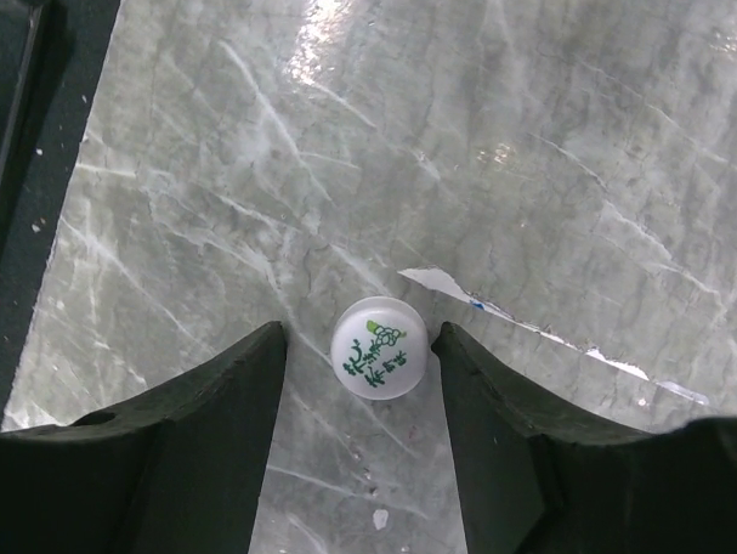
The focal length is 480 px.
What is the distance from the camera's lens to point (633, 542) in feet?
0.14

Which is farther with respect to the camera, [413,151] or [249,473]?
[413,151]

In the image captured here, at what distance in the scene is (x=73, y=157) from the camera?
0.15 metres

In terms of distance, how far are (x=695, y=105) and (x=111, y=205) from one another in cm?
17.4

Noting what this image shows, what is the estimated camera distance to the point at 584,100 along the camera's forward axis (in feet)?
0.43

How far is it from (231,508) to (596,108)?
0.14 metres

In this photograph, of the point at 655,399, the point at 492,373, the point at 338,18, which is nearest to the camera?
the point at 492,373

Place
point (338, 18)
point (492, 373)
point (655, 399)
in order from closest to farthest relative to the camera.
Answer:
point (492, 373) → point (338, 18) → point (655, 399)

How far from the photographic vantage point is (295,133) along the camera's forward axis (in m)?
0.14

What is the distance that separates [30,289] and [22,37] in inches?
3.03

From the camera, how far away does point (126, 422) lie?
0.07m

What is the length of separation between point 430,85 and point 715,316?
11.3 cm

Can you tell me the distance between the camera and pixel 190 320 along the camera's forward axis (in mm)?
154

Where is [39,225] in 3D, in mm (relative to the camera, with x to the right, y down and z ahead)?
(-105, -17, 153)

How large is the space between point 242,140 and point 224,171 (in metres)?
0.01

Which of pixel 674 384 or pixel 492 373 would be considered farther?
pixel 674 384

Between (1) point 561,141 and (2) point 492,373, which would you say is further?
(1) point 561,141

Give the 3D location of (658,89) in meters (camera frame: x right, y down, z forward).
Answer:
(0.081, -0.053, 0.131)

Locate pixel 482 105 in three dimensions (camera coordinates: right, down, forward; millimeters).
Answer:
(32, -49, 134)

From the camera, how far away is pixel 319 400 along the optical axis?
0.519 ft

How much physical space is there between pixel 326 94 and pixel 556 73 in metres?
0.07

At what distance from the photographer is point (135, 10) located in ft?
0.44

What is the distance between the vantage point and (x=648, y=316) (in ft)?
0.48
